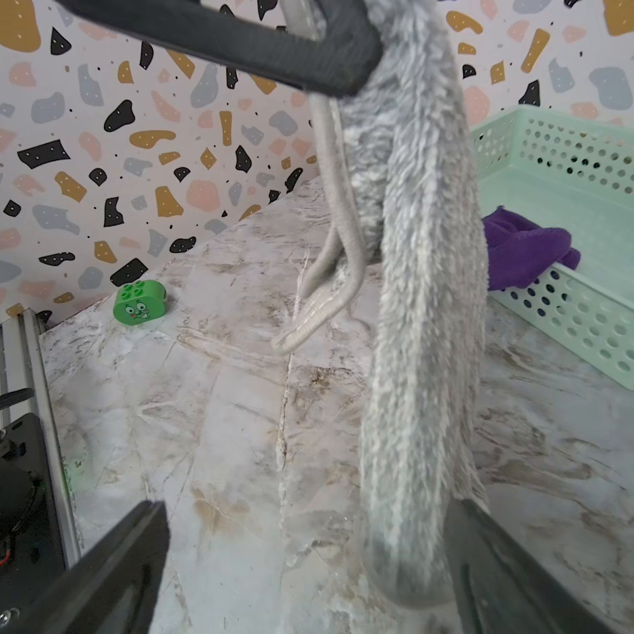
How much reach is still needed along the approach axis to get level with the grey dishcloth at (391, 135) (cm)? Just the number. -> 5.1
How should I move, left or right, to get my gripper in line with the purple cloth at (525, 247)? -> right
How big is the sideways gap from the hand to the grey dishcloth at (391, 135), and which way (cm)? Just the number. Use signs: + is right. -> 2.3
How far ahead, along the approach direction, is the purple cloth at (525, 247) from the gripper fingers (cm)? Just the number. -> 23.3
